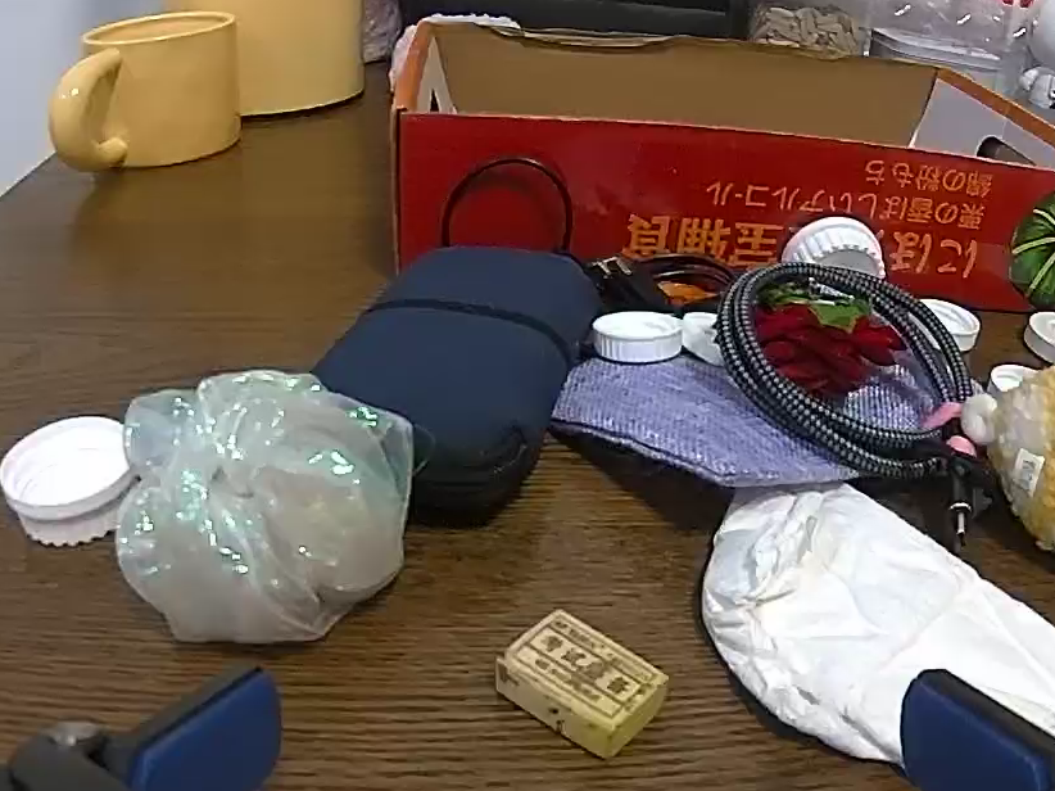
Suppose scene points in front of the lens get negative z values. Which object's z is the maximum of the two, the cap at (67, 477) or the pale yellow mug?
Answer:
The cap.
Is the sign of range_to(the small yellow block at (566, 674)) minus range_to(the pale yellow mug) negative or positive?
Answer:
Negative.
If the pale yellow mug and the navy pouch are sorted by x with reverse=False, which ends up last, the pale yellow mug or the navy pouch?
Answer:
The navy pouch.
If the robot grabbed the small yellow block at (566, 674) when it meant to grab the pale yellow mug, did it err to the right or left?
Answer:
Right.
